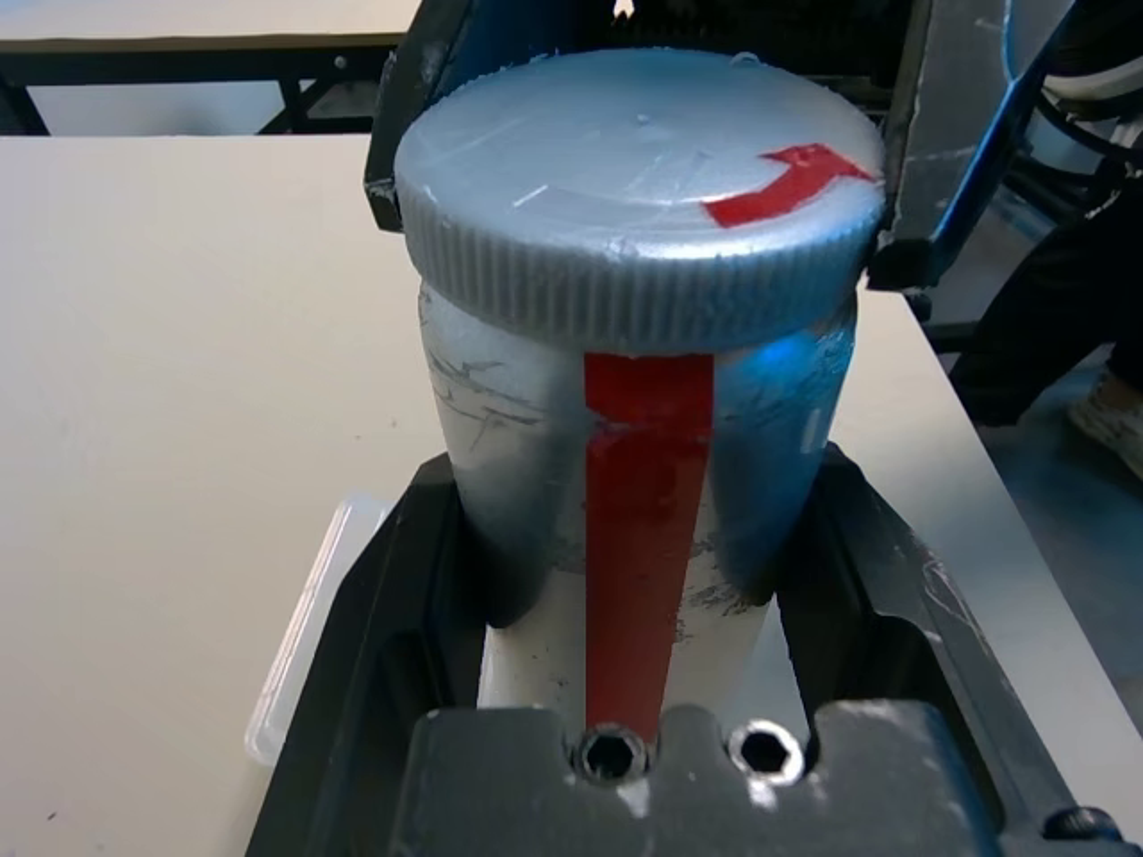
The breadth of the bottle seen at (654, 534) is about 4.8 centimetres.
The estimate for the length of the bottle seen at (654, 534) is 7.4 centimetres.
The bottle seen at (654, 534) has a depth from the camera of 8.2 centimetres.
